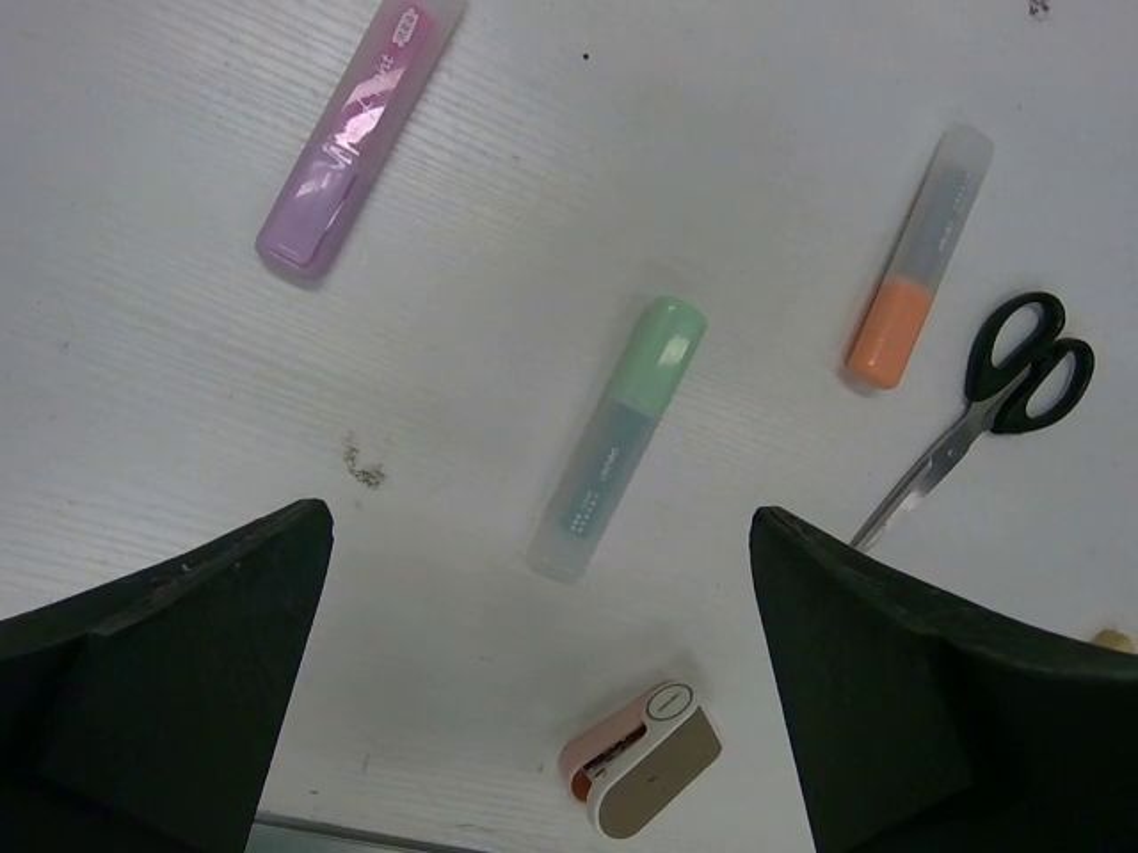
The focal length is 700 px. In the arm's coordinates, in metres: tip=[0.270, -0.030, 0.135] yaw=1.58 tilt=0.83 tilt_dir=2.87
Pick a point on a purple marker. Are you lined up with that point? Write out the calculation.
Purple marker: pixel (345, 151)
Where the gripper would land if lowered straight down: (456, 451)
Gap right in the picture ~ -0.038 m
Gap up in the picture ~ 0.102 m
Picture right, in the arm's axes = (cos(yaw), sin(yaw)) = (cos(1.58), sin(1.58)) = (-0.009, 1.000)
Picture up, in the arm's axes = (-sin(yaw), cos(yaw)) = (-1.000, -0.009)
Move = gap right * picture right + gap up * picture up = -0.038 * (-0.009, 1.000) + 0.102 * (-1.000, -0.009) = (-0.102, -0.039) m
Goal = tip + move = (0.270, -0.030) + (-0.102, -0.039) = (0.168, -0.069) m
Length of the move = sqrt((-0.102)**2 + (-0.039)**2) = 0.109 m
Lined up (within 0.02 m)? 0.109 >= 0.02, so no
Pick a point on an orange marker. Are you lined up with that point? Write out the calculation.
Orange marker: pixel (886, 342)
Where the gripper would land if lowered straight down: (456, 451)
Gap right in the picture ~ 0.176 m
Gap up in the picture ~ 0.043 m
Picture right, in the arm's axes = (cos(yaw), sin(yaw)) = (cos(1.58), sin(1.58)) = (-0.009, 1.000)
Picture up, in the arm's axes = (-sin(yaw), cos(yaw)) = (-1.000, -0.009)
Move = gap right * picture right + gap up * picture up = 0.176 * (-0.009, 1.000) + 0.043 * (-1.000, -0.009) = (-0.045, 0.176) m
Goal = tip + move = (0.270, -0.030) + (-0.045, 0.176) = (0.225, 0.146) m
Length of the move = sqrt((-0.045)**2 + 0.176**2) = 0.182 m
Lined up (within 0.02 m)? 0.182 >= 0.02, so no
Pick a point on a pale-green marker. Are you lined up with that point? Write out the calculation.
Pale-green marker: pixel (669, 329)
Where the gripper would land if lowered straight down: (456, 451)
Gap right in the picture ~ 0.078 m
Gap up in the picture ~ 0.046 m
Picture right, in the arm's axes = (cos(yaw), sin(yaw)) = (cos(1.58), sin(1.58)) = (-0.009, 1.000)
Picture up, in the arm's axes = (-sin(yaw), cos(yaw)) = (-1.000, -0.009)
Move = gap right * picture right + gap up * picture up = 0.078 * (-0.009, 1.000) + 0.046 * (-1.000, -0.009) = (-0.047, 0.078) m
Goal = tip + move = (0.270, -0.030) + (-0.047, 0.078) = (0.223, 0.048) m
Length of the move = sqrt((-0.047)**2 + 0.078**2) = 0.091 m
Lined up (within 0.02 m)? 0.091 >= 0.02, so no
